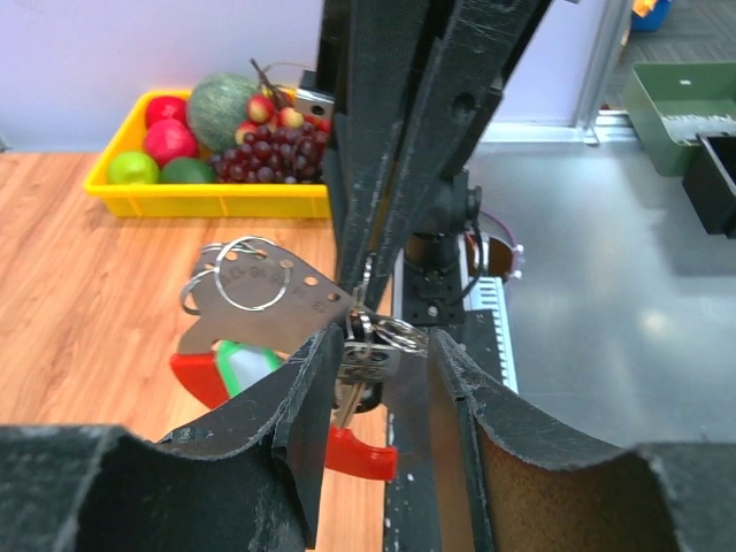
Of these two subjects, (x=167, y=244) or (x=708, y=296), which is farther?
(x=167, y=244)

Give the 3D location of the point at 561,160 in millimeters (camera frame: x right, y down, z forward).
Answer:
(293, -175, 742)

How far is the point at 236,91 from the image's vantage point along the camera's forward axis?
0.70 m

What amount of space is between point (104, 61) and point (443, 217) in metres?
0.62

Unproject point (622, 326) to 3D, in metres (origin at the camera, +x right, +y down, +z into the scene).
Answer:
(0.285, 0.056, 0.544)

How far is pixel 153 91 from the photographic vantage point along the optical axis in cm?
81.7

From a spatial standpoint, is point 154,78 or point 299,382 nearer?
point 299,382

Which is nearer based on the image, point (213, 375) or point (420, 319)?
point (213, 375)

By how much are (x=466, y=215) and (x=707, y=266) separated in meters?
0.33

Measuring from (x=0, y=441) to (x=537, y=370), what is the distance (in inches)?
20.84

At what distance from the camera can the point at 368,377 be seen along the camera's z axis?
0.577ft

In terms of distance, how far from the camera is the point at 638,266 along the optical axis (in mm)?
599

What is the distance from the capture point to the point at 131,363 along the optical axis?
55.3 centimetres

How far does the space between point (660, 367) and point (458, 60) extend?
485 millimetres

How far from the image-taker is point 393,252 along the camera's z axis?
0.556 feet

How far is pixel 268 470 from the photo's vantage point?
63 millimetres

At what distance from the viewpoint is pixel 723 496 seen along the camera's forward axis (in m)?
0.03
